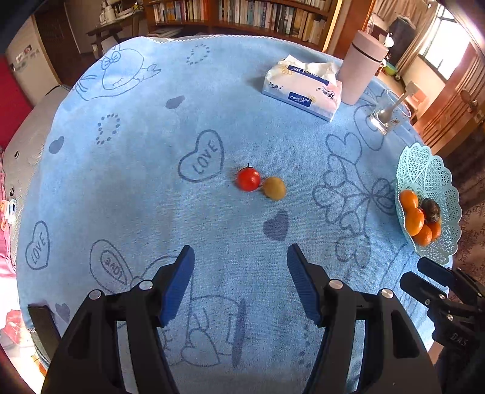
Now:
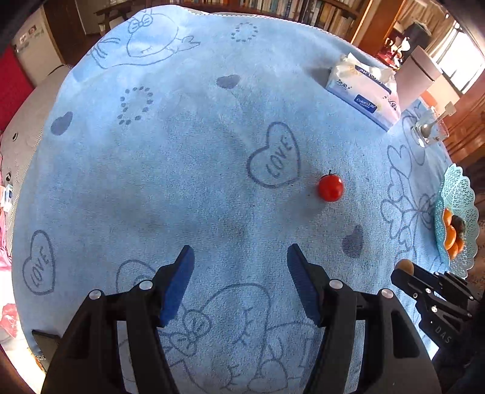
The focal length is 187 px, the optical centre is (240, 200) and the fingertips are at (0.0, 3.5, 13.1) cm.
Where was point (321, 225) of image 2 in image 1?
[239, 211]
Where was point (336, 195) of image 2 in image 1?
[252, 185]
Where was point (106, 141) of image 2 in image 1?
[87, 157]
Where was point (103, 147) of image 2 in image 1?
[85, 162]
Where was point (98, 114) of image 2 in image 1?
[82, 137]
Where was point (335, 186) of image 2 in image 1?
[250, 177]
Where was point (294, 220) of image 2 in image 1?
[214, 206]
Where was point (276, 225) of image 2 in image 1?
[198, 211]
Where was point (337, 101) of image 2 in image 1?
[270, 103]
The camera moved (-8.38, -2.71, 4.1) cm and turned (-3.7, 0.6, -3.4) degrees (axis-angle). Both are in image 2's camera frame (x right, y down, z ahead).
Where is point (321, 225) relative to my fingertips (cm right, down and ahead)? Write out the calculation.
In image 1: (239, 211)
Lens distortion: too large to triangulate
Depth ≈ 17.1 cm
Right of the camera ≈ 8.0 cm
Down from the camera ≈ 2.5 cm
Offset = (right, down, depth) - fingertips = (8.0, 2.5, 17.1) - (0.0, 3.5, 13.1) = (8.0, -1.0, 4.0) cm
Between the fingers? no
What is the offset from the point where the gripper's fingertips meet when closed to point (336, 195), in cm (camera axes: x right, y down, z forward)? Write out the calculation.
In image 1: (252, 185)
Lens distortion: too large to triangulate
Depth ≈ 16.4 cm
Right of the camera ≈ 9.2 cm
Down from the camera ≈ -0.4 cm
Offset = (right, down, depth) - fingertips = (9.2, -0.4, 16.4) - (0.0, 3.5, 13.1) = (9.2, -3.9, 3.3) cm
Between the fingers? no
